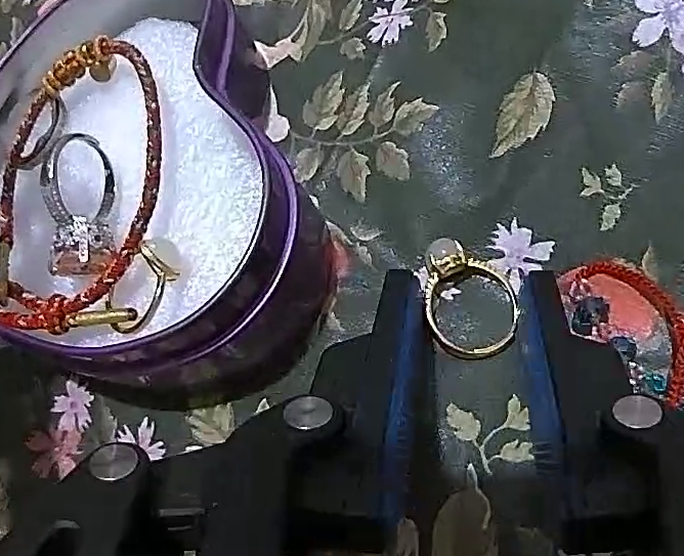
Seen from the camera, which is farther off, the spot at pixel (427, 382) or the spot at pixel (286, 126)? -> the spot at pixel (286, 126)
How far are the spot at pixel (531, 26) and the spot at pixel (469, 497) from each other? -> roughly 100 mm
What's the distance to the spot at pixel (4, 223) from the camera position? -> roughly 138 mm
